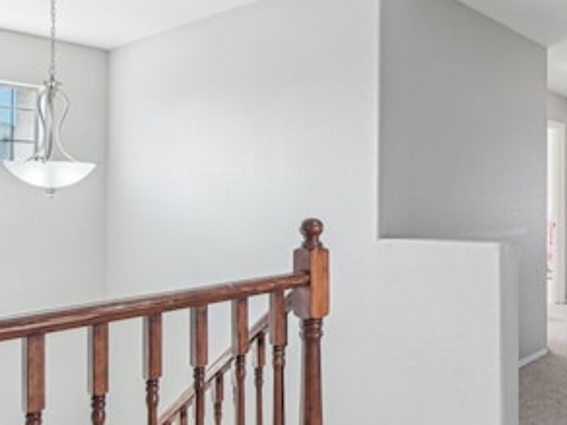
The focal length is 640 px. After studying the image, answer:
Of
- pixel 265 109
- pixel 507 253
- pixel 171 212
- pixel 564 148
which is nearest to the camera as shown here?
pixel 507 253

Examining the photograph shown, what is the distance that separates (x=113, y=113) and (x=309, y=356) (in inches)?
145

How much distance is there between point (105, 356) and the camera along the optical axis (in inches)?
59.5

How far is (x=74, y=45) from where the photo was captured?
16.8ft

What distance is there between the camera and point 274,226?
3835 millimetres

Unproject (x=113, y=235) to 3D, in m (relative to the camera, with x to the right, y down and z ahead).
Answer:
(-1.22, 0.17, 5.13)

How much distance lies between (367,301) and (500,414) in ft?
2.86

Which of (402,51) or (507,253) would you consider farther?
(402,51)

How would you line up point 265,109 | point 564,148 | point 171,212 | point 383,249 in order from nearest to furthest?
point 383,249
point 265,109
point 171,212
point 564,148

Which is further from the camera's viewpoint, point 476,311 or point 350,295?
point 350,295

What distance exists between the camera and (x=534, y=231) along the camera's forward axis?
4.48m

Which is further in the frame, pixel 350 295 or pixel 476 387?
pixel 350 295

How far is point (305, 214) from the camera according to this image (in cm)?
361

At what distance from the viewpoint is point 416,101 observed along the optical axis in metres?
3.39

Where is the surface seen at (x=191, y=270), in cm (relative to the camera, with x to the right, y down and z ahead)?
(-58, 38, 443)

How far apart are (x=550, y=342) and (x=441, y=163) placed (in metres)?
2.27

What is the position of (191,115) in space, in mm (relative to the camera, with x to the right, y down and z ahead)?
(-585, -650, 4441)

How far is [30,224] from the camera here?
194 inches

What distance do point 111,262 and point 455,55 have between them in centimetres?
302

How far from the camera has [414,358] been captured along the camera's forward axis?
299cm

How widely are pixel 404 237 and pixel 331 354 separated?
733 millimetres

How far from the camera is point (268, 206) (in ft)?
12.7

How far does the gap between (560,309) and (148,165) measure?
14.2 feet
